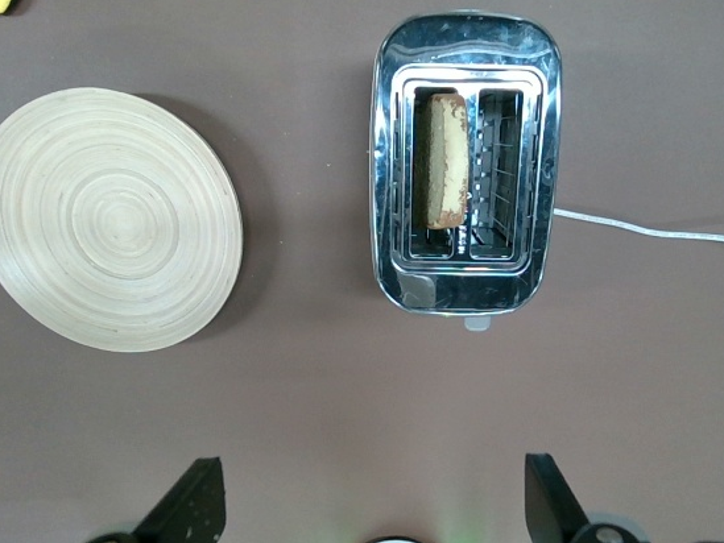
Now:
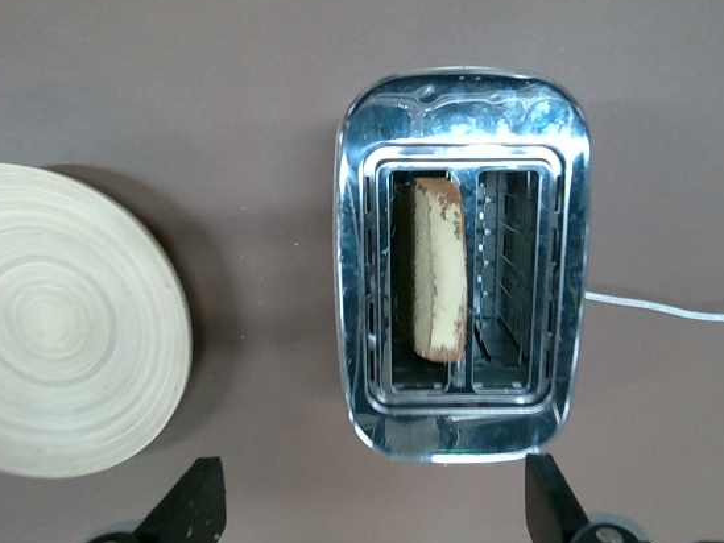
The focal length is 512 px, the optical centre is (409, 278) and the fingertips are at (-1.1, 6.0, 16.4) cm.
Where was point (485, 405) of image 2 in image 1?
[480, 269]
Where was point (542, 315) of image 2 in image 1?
[524, 200]
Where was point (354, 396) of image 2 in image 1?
[381, 260]
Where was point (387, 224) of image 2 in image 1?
[410, 128]
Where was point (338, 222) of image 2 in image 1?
[373, 122]
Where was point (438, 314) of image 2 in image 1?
[448, 184]
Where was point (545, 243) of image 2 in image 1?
[527, 144]
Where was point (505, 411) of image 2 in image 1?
[495, 274]
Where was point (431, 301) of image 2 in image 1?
[443, 176]
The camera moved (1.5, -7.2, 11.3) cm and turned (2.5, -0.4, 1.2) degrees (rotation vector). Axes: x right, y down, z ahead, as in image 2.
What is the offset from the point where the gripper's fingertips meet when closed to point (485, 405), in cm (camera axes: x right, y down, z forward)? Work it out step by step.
In image 1: (480, 269)
Lens distortion: small
With the camera's turn undone = (480, 269) rotated by (-2.5, 0.4, -1.2) degrees = (484, 290)
Disparity in y = 290 − 405 = -115 px
Pixels from centre = 290 − 278 = 12 px
Depth = (focal length × move down − pixels from centre × move ahead) / disparity = (512 × (-7.2) − 12 × 11.3) / (-115) = (-3686.4 − 135.6) / (-115) = -3822 / (-115) = 33.2 cm
Right of the camera = (x − centre x) × depth / focal length = (485 − 409) × 33.2 / 512 = 4.9 cm
Down from the camera = (y − centre y) × depth / focal length = (405 − 278) × 33.2 / 512 = 8.2 cm
Offset = (right, down, depth) − fingertips = (4.9, 8.2, 33.2) − (-1.1, 6.0, 16.4) = (6.0, 2.2, 16.8) cm
Would the fingertips close on that exact spot? no
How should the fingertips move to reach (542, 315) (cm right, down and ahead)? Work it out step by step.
In image 1: (524, 200)
Lens distortion: small
With the camera's turn undone = (524, 200) rotated by (-2.5, 0.4, -1.2) degrees = (526, 220)
Disparity in y = 220 − 315 = -95 px
Pixels from centre = 220 − 278 = -58 px
Depth = (focal length × move down − pixels from centre × move ahead) / disparity = (512 × (-7.2) − (-58) × 11.3) / (-95) = (-3686.4 − (-655.4)) / (-95) = -3031 / (-95) = 31.9 cm
Right of the camera = (x − centre x) × depth / focal length = (542 − 409) × 31.9 / 512 = 8.3 cm
Down from the camera = (y − centre y) × depth / focal length = (315 − 278) × 31.9 / 512 = 2.3 cm
Offset = (right, down, depth) − fingertips = (8.3, 2.3, 31.9) − (-1.1, 6.0, 16.4) = (9.4, -3.7, 15.5) cm
Would the fingertips close on that exact spot? no
